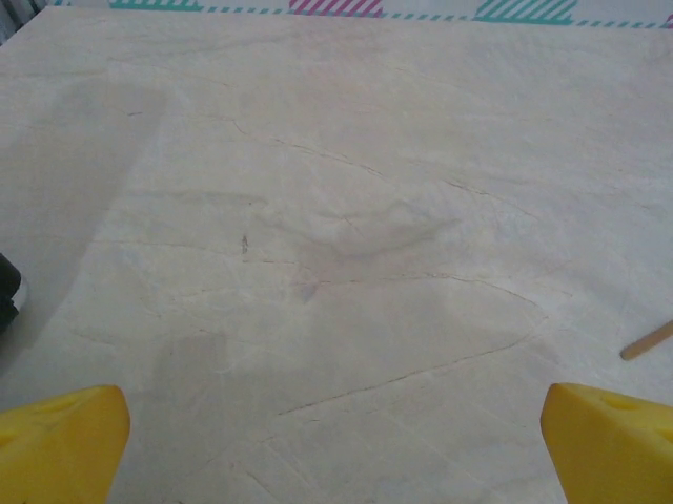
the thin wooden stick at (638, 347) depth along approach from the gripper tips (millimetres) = 64
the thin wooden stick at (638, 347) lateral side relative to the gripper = right
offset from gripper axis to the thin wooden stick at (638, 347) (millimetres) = 125 right and 35 down
